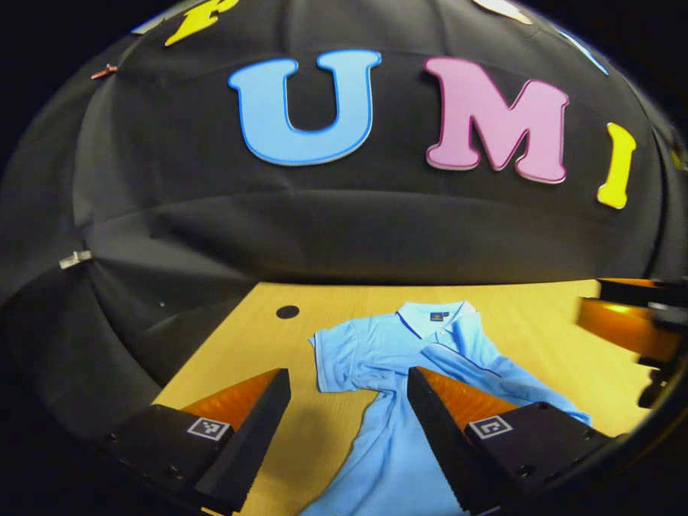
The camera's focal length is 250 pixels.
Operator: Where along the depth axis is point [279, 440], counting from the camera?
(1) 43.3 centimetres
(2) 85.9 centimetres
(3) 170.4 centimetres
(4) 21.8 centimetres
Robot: 4
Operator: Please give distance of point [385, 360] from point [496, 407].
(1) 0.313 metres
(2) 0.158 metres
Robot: 1
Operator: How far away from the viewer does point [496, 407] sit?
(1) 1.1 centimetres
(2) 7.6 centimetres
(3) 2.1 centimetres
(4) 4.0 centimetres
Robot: 2
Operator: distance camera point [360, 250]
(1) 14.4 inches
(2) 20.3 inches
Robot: 2
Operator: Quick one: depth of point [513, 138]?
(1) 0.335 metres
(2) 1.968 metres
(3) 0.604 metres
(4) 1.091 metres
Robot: 1
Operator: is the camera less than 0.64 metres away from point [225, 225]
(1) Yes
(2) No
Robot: 1
